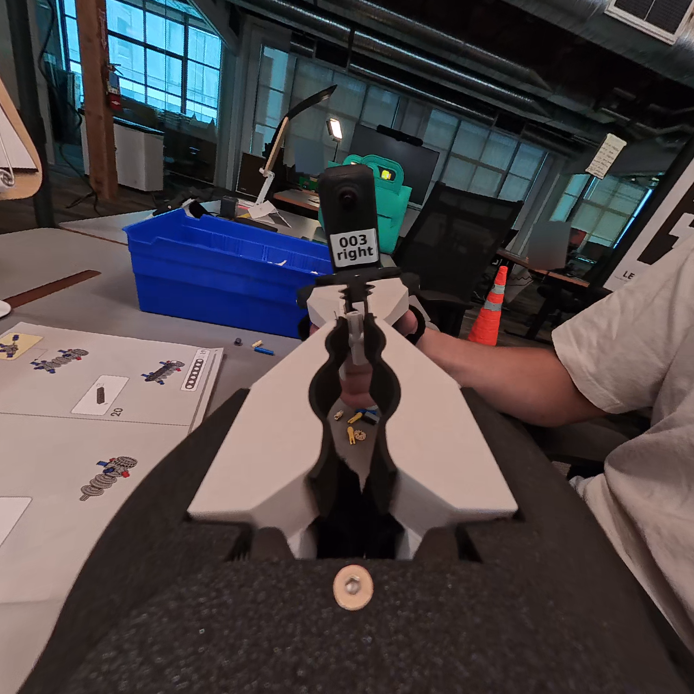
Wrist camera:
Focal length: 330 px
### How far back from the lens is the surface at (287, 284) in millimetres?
Approximately 431 millimeters

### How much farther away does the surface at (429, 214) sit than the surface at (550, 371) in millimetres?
Approximately 1034 millimeters

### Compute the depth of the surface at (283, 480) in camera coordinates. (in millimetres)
Approximately 69 millimeters

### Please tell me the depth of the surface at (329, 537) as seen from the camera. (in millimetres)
Approximately 223 millimeters

